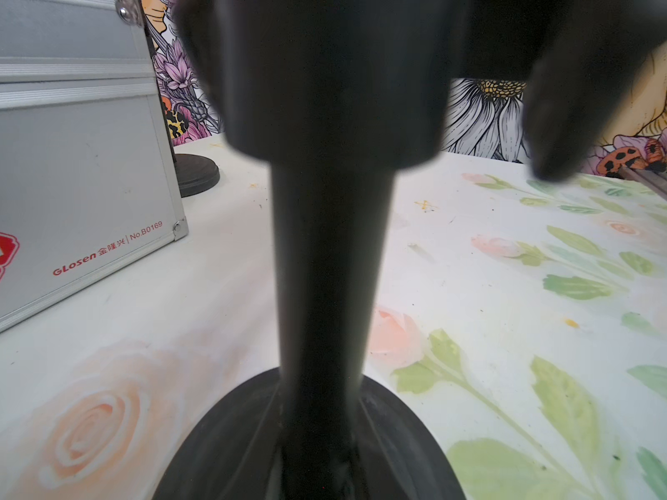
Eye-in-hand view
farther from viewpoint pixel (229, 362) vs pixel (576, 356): pixel (576, 356)
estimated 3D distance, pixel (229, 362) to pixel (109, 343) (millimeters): 72
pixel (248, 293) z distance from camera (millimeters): 199
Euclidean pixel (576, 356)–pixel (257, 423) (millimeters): 187
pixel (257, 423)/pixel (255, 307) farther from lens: pixel (255, 307)
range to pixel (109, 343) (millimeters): 156
